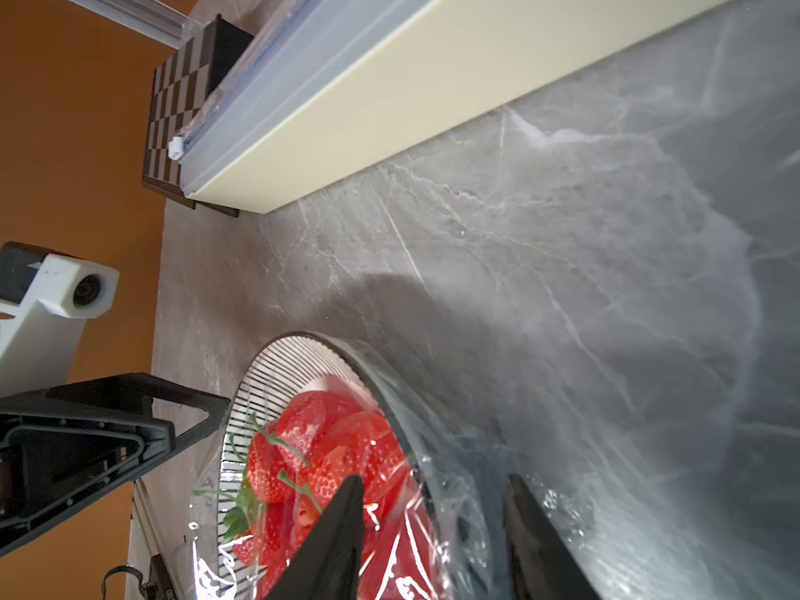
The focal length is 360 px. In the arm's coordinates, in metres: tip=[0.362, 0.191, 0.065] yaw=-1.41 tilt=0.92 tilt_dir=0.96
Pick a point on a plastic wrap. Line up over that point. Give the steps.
Plastic wrap: pixel (358, 425)
Where the gripper would land: (529, 452)
Error right in the picture ≈ -0.063 m
Error up in the picture ≈ 0.004 m
Picture right, in the arm's axes = (cos(yaw), sin(yaw)) = (cos(-1.41), sin(-1.41)) = (0.160, -0.987)
Picture up, in the arm's axes = (-sin(yaw), cos(yaw)) = (0.987, 0.160)
Move = error right * picture right + error up * picture up = -0.063 * (0.160, -0.987) + 0.004 * (0.987, 0.160) = (-0.006, 0.063) m
Target = tip + move = (0.362, 0.191) + (-0.006, 0.063) = (0.356, 0.254) m
Length of the move = sqrt((-0.006)^2 + 0.063^2) = 0.063 m
Lined up to begin with (within 0.02 m)? 0.063 >= 0.02, so no
